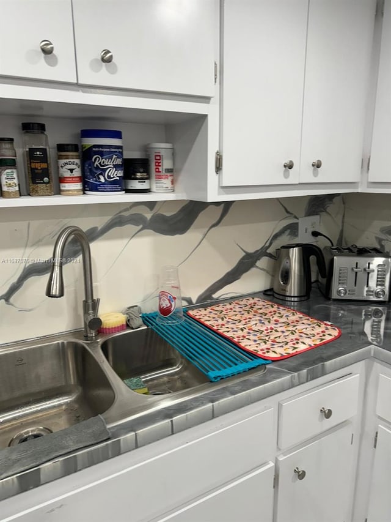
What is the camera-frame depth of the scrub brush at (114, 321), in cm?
130.4
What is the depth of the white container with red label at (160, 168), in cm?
125.7
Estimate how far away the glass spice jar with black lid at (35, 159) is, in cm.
107.6
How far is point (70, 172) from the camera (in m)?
1.109
